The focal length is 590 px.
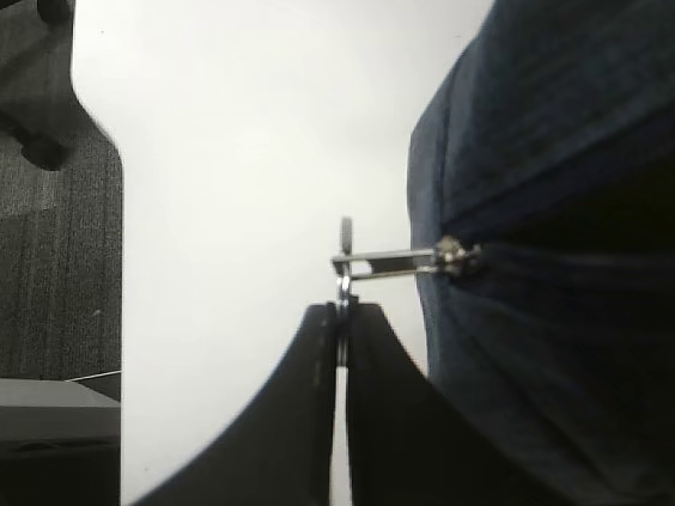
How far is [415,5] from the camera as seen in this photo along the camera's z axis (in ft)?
0.88

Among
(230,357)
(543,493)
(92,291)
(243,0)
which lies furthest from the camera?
(92,291)

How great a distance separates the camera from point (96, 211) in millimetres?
1117

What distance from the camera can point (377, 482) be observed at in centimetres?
6.4

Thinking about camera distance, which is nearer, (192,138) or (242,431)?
(242,431)

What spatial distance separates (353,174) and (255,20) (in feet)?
0.32

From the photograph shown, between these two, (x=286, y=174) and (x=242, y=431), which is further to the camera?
(x=286, y=174)

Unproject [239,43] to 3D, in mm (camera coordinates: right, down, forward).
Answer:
(-45, -97, 267)

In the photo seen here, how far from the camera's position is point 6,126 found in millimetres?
1136

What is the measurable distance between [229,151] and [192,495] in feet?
0.65

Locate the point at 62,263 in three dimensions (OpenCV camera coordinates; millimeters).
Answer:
(-493, 18, 1076)

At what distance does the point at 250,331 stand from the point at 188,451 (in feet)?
0.14

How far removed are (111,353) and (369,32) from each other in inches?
34.06

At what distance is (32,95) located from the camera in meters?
1.26

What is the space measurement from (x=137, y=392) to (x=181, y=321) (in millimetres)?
28

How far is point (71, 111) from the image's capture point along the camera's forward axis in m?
1.23

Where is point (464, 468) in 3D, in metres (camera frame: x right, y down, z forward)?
(0.014, 0.024, 0.067)

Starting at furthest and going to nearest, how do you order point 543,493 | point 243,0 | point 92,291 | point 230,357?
1. point 92,291
2. point 243,0
3. point 230,357
4. point 543,493

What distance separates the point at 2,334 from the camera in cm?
103.0

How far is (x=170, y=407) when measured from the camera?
205mm

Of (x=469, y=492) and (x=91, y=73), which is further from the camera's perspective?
(x=91, y=73)

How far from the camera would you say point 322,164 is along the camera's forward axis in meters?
0.24

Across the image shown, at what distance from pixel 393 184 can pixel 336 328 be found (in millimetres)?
136
